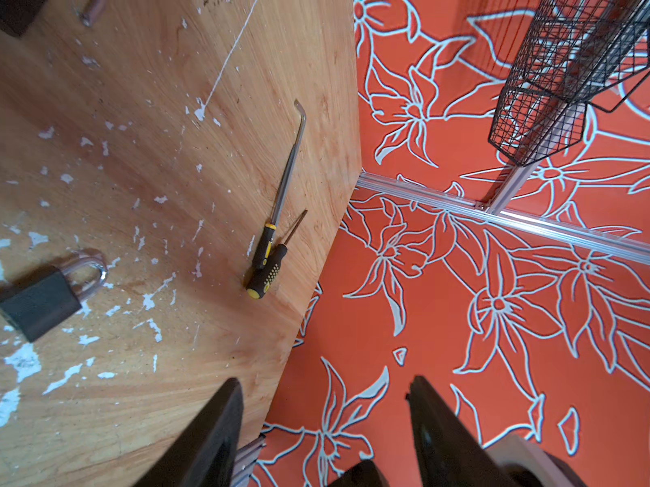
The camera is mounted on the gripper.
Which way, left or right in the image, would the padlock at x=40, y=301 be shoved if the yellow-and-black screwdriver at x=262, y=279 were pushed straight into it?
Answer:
Left.
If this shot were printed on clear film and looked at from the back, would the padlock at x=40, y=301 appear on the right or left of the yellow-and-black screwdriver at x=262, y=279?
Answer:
Right.
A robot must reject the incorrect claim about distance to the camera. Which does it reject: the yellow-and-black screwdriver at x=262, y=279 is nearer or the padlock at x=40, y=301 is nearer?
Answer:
The yellow-and-black screwdriver is nearer.
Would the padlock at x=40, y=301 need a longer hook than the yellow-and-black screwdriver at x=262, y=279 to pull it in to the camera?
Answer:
No.
